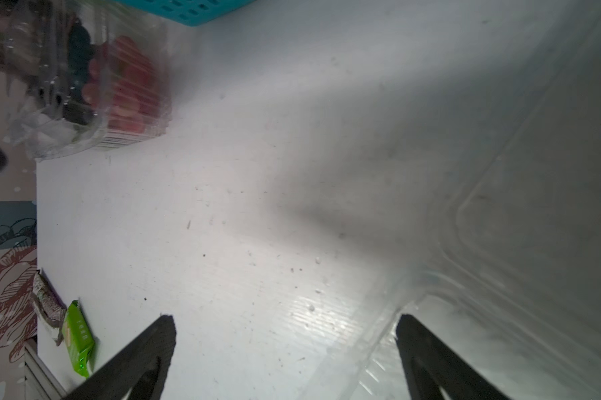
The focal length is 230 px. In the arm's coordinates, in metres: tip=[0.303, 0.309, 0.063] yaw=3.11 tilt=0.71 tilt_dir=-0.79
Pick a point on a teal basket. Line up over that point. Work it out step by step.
Teal basket: at (192, 13)
Going straight down, the gripper lands at: (329, 289)
Error right in the image ≈ -0.095 m
Error up in the image ≈ 0.176 m
Image right, in the arm's axes = (cos(yaw), sin(yaw)) = (cos(3.11), sin(3.11)) = (-1.000, 0.032)
Image up, in the arm's axes = (-sin(yaw), cos(yaw)) = (-0.032, -1.000)
Move = error right × image right + error up × image up = -0.095 × (-1.000, 0.032) + 0.176 × (-0.032, -1.000) = (0.089, -0.179) m
New position = tip + move = (0.303, 0.309) + (0.089, -0.179) = (0.392, 0.130) m
Length of the move = √(0.089² + (-0.179)²) = 0.200 m
Lined up before moving (within 0.02 m)? 0.200 ≥ 0.02, so no
